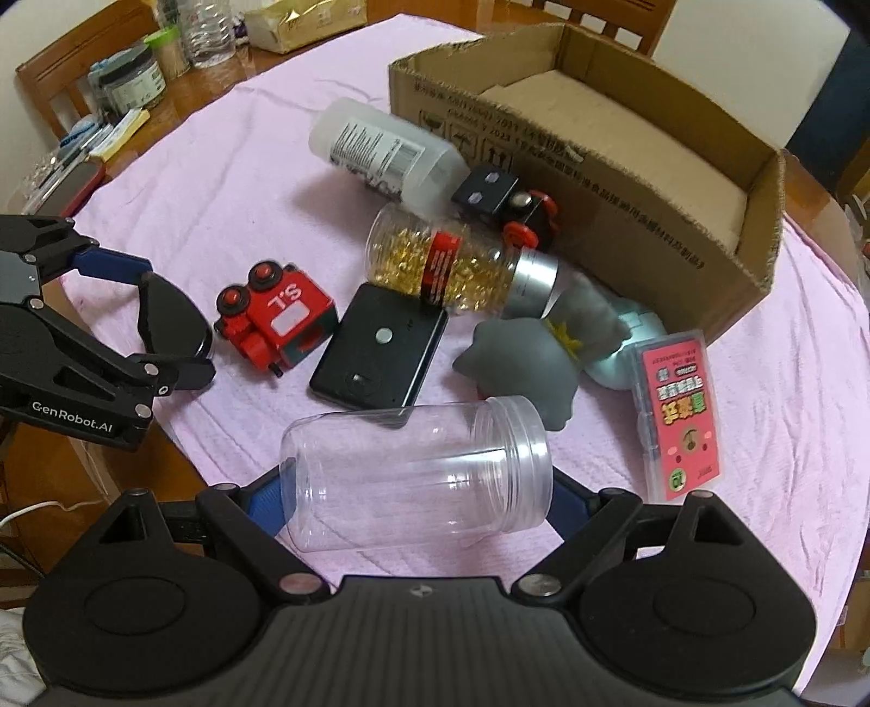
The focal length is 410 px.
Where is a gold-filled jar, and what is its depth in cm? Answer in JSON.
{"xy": [457, 266], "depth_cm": 18.3}
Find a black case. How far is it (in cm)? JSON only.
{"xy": [360, 374], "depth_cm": 19.1}
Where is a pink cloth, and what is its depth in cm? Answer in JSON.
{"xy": [234, 190], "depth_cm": 25.1}
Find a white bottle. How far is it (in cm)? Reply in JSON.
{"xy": [400, 158], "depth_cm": 18.6}
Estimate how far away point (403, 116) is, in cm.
22.1
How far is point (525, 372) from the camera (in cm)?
16.4
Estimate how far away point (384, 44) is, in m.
0.35
